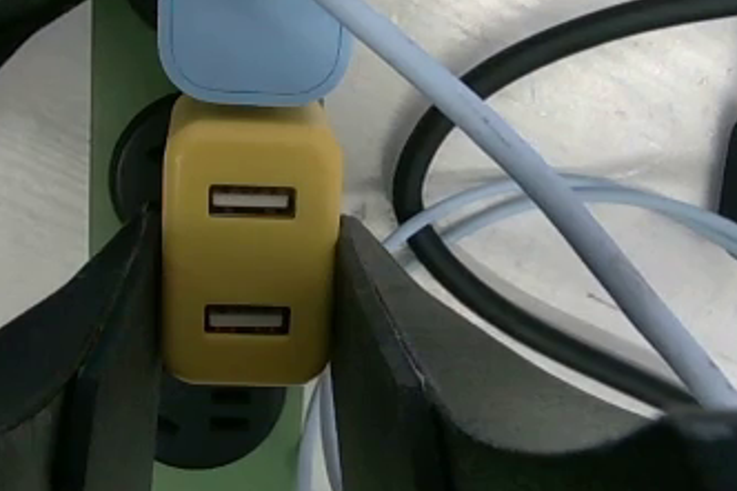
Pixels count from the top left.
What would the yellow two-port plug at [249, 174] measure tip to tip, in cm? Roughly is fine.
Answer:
4 cm
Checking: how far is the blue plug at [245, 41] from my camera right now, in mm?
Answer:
123 mm
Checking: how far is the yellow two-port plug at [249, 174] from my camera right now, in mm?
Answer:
125 mm
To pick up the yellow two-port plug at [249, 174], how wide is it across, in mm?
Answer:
25 mm
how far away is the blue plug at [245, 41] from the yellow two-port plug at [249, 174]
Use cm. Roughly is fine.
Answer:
2 cm
